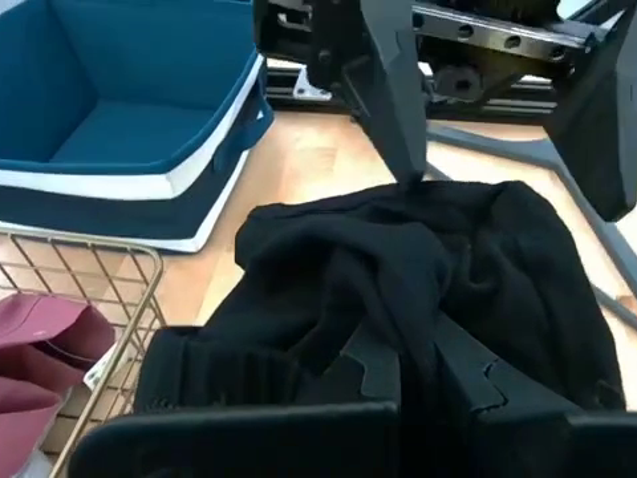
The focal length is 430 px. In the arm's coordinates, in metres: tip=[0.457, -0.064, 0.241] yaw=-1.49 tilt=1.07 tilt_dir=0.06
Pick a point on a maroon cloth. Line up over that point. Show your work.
Maroon cloth: pixel (19, 352)
Where the gripper would land: (405, 318)
Error right in the picture ≈ -0.234 m
Error up in the picture ≈ 0.073 m, ignoring height (the point only appears below the landing spot because of the viewpoint)
Picture right, in the arm's axes = (cos(yaw), sin(yaw)) = (cos(-1.49), sin(-1.49)) = (0.081, -0.997)
Picture up, in the arm's axes = (-sin(yaw), cos(yaw)) = (0.997, 0.081)
Move = error right × picture right + error up × picture up = -0.234 × (0.081, -0.997) + 0.073 × (0.997, 0.081) = (0.054, 0.239) m
New position = tip + move = (0.457, -0.064) + (0.054, 0.239) = (0.511, 0.175) m
Distance to move = √(0.054² + 0.239²) = 0.245 m
Lined up to begin with (within 0.02 m)? 0.245 ≥ 0.02, so no
